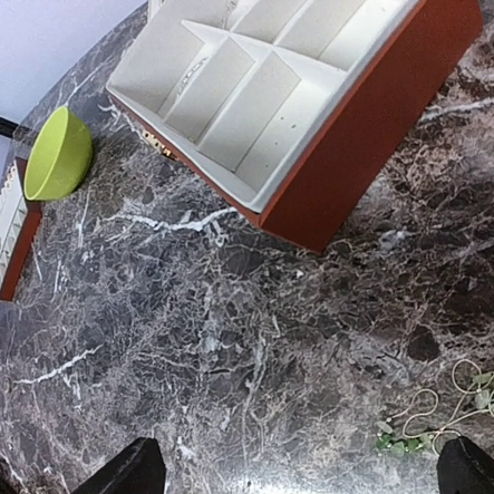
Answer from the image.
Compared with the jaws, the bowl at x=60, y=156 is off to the left.
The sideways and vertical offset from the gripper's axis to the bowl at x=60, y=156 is 0.245 m to the left and 0.049 m up.
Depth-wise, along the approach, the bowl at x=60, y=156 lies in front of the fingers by 0.280 m.
